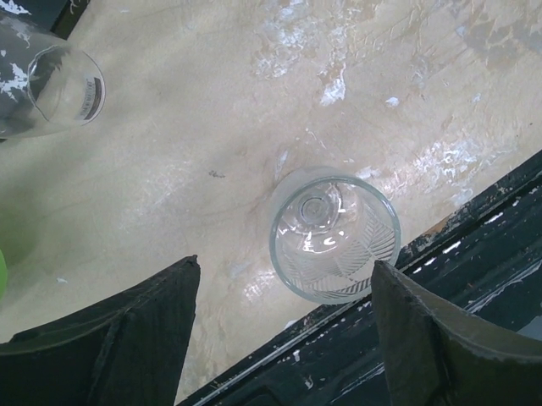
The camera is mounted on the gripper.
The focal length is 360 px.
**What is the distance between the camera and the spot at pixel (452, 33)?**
10.7 inches

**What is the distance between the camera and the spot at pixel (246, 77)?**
10.8 inches

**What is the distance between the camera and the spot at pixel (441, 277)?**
12.2 inches

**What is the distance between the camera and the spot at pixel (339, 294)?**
7.4 inches

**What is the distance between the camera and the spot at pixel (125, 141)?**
11.1 inches

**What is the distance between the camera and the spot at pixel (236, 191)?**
11.4 inches

